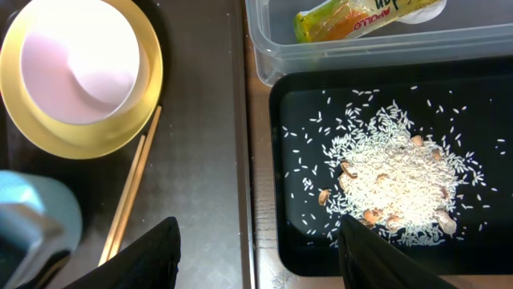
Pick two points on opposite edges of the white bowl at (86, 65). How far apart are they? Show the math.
Actual size: about 12.1 cm
Opposite edges: (21, 62), (147, 62)
Apparent size = 147 - 21 = 126 px
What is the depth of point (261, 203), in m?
0.28
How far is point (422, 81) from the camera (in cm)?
26.0
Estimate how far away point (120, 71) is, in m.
0.28
